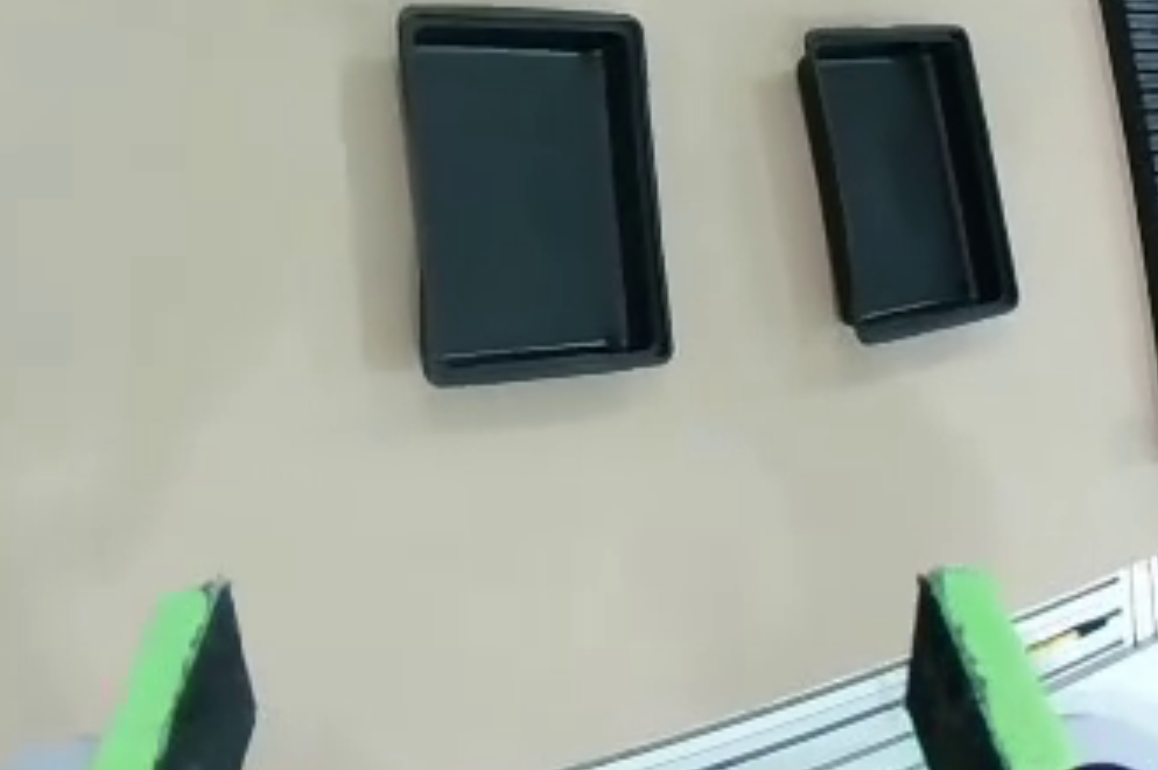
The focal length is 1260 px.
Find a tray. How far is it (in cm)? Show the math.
Pixel: (526, 103)
Endpoints: (415, 198), (656, 180)
Apparent size = √((656 − 415)² + (198 − 180)²) = 242 px
True size ≈ 13.0 cm
Depth = focal length × true size ÷ apparent size = 1260 × 13.0 ÷ 242 = 67.7 cm
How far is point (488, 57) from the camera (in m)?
0.667
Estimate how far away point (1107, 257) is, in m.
0.875
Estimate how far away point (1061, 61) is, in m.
0.880
